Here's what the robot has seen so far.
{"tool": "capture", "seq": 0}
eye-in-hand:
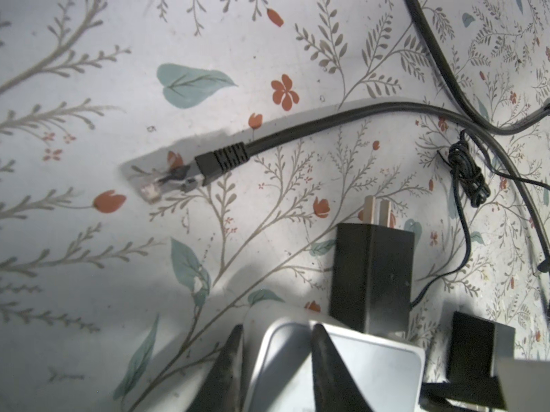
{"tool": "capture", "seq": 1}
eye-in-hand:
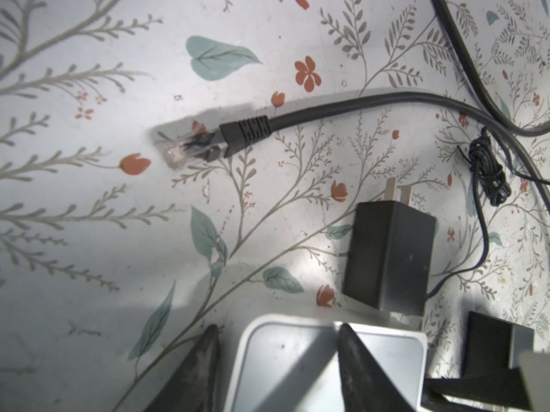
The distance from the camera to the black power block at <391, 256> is 10.8 cm.
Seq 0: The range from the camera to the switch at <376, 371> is 11.1 cm.
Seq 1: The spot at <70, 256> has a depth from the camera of 8.0 cm.
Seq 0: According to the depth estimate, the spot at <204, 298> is 10.0 cm from the camera.
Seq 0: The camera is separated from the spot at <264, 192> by 11.5 cm.
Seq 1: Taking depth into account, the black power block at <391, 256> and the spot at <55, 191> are 13.5 cm apart.
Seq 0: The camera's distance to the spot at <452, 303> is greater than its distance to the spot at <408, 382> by 5.8 cm.
